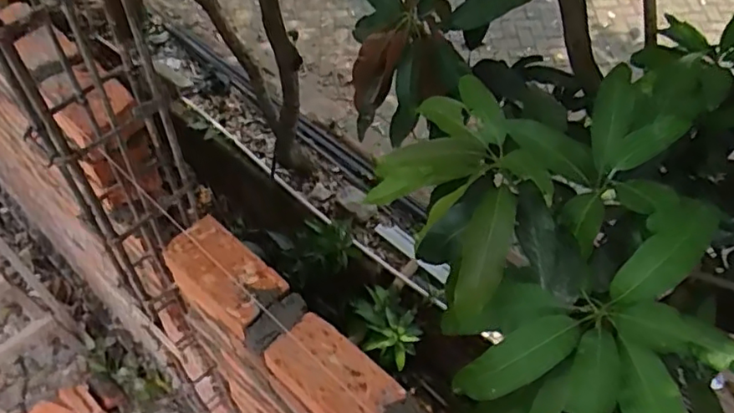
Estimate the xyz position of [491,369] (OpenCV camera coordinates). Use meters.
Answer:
(0.158, 0.206, 0.763)

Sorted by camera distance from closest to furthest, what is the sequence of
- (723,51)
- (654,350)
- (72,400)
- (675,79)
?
(654,350), (675,79), (723,51), (72,400)

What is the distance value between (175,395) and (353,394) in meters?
2.038

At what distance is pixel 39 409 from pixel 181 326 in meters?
1.572

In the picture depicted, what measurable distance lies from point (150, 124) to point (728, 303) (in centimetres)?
137.1

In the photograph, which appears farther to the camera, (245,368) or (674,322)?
(245,368)

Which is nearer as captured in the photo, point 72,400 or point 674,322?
point 674,322

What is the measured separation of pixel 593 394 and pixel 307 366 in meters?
0.339

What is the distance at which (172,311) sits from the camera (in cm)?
114.7

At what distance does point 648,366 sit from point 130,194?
2.294ft

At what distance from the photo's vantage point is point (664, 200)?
738 millimetres

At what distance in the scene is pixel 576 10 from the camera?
54.13 inches

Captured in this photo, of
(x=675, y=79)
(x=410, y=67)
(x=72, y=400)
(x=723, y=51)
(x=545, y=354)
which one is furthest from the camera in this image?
(x=72, y=400)

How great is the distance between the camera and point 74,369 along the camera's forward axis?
8.596 feet

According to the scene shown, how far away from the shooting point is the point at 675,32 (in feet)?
4.730

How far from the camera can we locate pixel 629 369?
702 millimetres

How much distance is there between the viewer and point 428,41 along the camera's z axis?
1.156 meters

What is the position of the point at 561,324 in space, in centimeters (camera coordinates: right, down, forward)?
(24.4, 14.9, 75.8)

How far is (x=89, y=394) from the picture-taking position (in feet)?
7.815

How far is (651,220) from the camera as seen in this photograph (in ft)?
2.422

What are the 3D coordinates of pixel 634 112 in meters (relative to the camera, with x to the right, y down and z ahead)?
(0.362, -0.127, 0.815)

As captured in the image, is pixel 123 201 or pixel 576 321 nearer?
pixel 576 321

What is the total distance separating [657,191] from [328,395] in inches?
18.35
